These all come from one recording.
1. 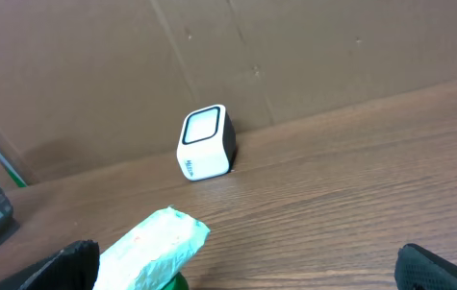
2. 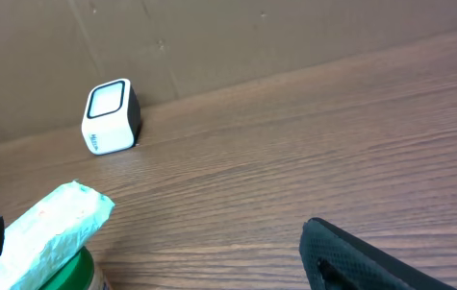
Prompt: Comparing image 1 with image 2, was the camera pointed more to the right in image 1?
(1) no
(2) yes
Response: (1) no

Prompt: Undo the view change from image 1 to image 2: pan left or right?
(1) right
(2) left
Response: (2) left

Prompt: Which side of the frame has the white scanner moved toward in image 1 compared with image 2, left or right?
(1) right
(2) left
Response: (1) right

